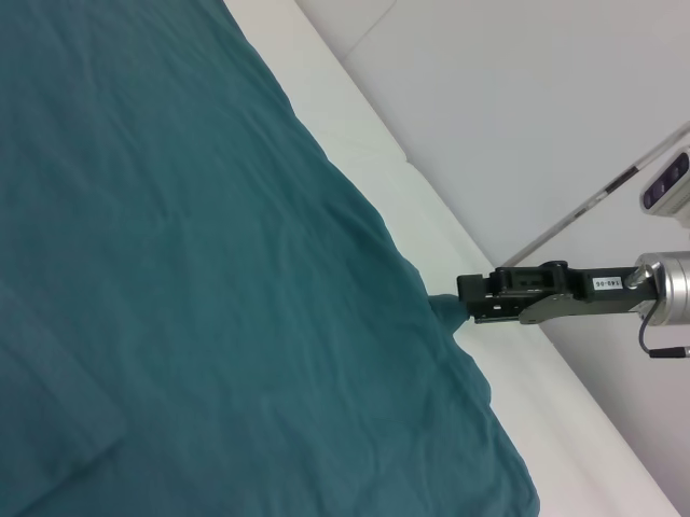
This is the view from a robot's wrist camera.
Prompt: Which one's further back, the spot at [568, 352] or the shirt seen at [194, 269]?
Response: spot at [568, 352]

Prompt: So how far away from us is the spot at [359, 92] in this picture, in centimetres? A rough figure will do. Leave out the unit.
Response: 91

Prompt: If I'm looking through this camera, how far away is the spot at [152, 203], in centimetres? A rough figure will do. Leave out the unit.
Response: 36

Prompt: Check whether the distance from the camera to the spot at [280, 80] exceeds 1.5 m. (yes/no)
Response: no

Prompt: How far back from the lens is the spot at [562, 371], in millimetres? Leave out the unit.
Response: 746

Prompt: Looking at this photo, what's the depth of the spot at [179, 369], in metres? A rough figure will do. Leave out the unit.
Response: 0.29

